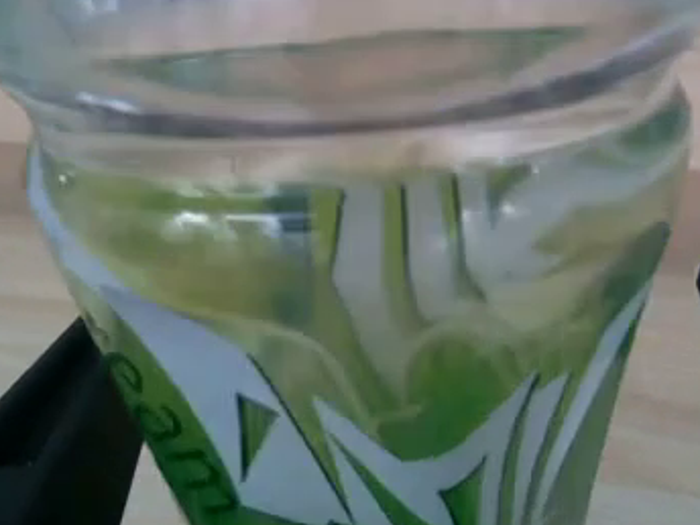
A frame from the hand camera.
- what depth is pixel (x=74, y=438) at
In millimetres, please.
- 81 millimetres
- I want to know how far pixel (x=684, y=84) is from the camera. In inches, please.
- 15.8 inches
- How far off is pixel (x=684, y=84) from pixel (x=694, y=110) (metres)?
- 0.019 metres
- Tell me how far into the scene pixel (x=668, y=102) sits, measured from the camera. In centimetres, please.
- 41.0 centimetres
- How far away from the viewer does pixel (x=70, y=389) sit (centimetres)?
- 9.0 centimetres
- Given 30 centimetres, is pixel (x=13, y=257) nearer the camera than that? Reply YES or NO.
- NO
